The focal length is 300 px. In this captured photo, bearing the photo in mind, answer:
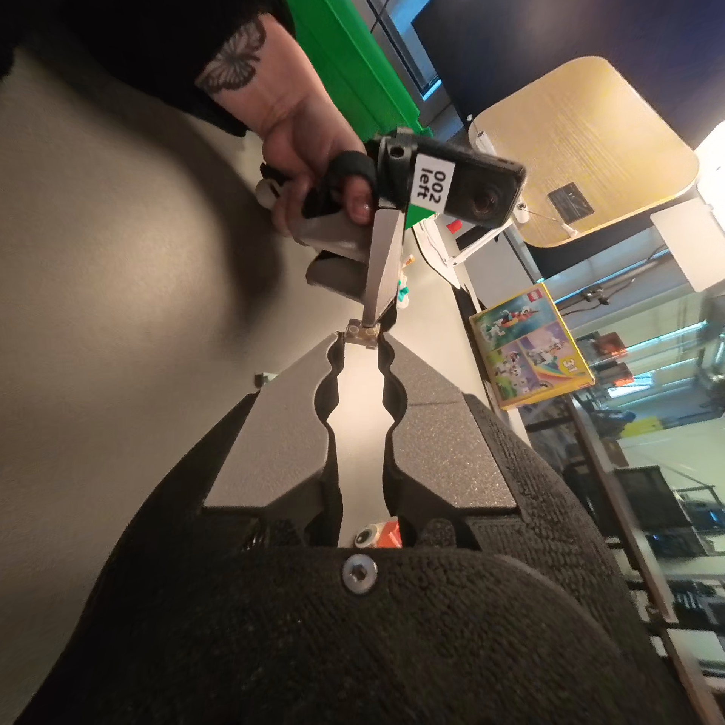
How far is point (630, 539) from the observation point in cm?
164.7

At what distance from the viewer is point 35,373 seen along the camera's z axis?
4.26 inches

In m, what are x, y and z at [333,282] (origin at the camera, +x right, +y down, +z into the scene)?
(-0.019, -0.052, 0.196)

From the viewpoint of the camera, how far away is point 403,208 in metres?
0.162

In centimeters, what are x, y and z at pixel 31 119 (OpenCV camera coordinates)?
(-15.4, -11.3, 14.1)

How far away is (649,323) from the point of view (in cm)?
476.5

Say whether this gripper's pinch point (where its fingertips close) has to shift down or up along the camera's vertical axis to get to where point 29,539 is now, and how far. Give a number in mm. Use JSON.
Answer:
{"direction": "down", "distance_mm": 67}

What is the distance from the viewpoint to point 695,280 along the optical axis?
1.935ft

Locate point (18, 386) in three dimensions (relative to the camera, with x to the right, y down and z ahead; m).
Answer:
(-0.117, 0.008, 0.104)

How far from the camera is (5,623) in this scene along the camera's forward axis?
8.3 centimetres

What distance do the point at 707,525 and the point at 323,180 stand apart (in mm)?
6549

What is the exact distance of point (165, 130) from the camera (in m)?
0.202

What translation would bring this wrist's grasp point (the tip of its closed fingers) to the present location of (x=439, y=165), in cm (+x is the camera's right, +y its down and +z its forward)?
(5.8, -13.3, 7.2)

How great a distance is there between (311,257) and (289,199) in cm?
6.7

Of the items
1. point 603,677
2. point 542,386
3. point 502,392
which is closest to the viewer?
point 603,677

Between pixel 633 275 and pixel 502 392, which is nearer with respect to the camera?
pixel 502 392

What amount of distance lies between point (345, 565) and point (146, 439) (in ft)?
0.372

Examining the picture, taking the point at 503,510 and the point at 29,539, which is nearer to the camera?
the point at 503,510

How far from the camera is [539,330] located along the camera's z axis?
52.2 centimetres

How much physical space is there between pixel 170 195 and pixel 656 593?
7.954 ft

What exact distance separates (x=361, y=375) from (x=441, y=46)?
4.904ft

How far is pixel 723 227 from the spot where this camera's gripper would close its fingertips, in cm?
82.2

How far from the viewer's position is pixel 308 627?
4.4 cm

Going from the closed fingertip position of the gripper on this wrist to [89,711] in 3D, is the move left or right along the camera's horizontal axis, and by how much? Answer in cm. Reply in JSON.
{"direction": "left", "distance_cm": 3.3}

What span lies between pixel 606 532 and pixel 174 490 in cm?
318.2

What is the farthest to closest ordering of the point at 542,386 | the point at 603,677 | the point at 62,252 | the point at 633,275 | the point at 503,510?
the point at 633,275 → the point at 542,386 → the point at 62,252 → the point at 503,510 → the point at 603,677

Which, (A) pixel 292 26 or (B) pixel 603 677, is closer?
(B) pixel 603 677
